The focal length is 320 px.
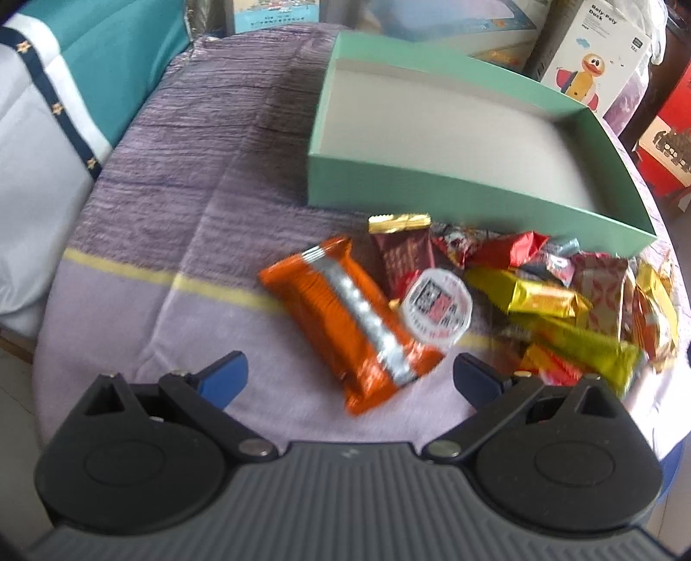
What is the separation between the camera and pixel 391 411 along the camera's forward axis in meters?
0.191

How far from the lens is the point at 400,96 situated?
1.087 feet

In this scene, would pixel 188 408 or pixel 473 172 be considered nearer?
pixel 188 408

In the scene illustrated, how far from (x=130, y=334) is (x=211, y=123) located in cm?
22.8

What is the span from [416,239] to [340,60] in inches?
10.68

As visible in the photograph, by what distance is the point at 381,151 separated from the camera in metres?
0.284

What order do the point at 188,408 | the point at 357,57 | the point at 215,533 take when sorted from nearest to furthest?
1. the point at 215,533
2. the point at 188,408
3. the point at 357,57

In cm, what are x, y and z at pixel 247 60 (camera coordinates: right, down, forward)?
(-13.8, -29.5, 35.1)

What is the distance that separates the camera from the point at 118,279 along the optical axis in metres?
0.209

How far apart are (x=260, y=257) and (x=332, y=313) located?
7.3cm

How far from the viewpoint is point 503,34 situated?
0.373 meters

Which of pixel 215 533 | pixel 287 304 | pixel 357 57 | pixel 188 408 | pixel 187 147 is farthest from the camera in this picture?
pixel 357 57

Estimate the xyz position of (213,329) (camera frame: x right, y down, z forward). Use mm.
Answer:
(-91, 37, 203)

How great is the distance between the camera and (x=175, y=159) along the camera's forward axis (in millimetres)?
266

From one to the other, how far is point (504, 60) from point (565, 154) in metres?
0.233

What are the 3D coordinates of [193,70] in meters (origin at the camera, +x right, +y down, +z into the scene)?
(-0.212, -0.281, 0.336)

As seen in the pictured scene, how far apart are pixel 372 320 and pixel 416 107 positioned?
0.861 feet

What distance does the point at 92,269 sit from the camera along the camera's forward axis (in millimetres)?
209

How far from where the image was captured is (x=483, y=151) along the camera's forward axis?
305 millimetres

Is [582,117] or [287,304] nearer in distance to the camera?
[287,304]

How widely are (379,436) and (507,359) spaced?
110mm

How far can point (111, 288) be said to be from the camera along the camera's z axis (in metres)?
0.205
